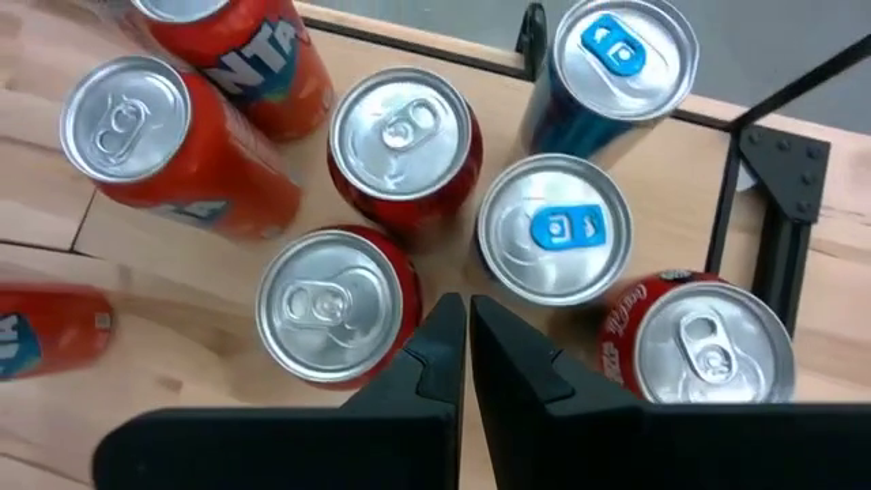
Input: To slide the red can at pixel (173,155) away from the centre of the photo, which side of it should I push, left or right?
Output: right
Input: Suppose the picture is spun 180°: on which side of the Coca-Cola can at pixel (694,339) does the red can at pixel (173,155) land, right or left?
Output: right
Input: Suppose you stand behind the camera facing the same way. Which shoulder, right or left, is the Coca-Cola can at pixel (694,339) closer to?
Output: right
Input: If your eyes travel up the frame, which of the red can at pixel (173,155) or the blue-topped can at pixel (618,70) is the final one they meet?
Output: the blue-topped can
